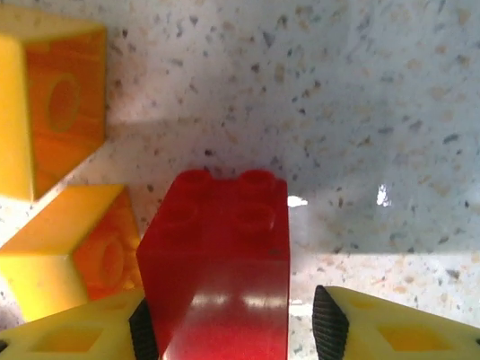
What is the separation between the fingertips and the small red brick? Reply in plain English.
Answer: Measured from the fingertips, the small red brick is 1.1 inches away.
